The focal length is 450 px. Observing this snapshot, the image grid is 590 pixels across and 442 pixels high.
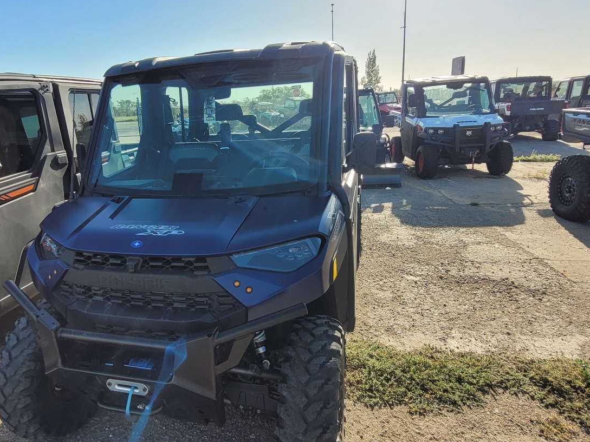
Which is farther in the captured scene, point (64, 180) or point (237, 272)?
point (64, 180)

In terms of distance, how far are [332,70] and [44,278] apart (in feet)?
6.48

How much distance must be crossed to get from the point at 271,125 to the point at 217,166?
460 mm

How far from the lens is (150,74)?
2790mm

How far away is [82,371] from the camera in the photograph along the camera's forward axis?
2.03 meters

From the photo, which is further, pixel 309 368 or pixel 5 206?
pixel 5 206

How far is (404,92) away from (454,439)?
32.4 ft

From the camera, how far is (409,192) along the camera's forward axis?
936 centimetres

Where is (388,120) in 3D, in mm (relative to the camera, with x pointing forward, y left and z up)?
(11123, -2198, 2427)

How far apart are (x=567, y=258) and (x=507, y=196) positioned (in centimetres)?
345

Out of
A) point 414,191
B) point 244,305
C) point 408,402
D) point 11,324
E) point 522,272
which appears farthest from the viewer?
point 414,191

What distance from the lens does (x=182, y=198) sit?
2.56 m

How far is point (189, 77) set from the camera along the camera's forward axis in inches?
108

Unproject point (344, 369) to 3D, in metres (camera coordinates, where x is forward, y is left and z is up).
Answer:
(2.19, -0.23, -0.71)

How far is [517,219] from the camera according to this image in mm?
7173

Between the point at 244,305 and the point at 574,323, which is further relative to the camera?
the point at 574,323

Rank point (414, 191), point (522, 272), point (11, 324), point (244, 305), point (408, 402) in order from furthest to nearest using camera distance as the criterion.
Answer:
point (414, 191)
point (522, 272)
point (11, 324)
point (408, 402)
point (244, 305)

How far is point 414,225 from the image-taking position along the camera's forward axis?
697cm

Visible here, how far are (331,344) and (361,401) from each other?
3.85ft

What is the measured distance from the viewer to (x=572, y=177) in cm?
680

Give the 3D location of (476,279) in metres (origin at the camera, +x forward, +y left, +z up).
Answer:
(4.94, -1.87, -0.61)

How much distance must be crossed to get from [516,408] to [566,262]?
296cm

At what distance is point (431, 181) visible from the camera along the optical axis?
10445 millimetres
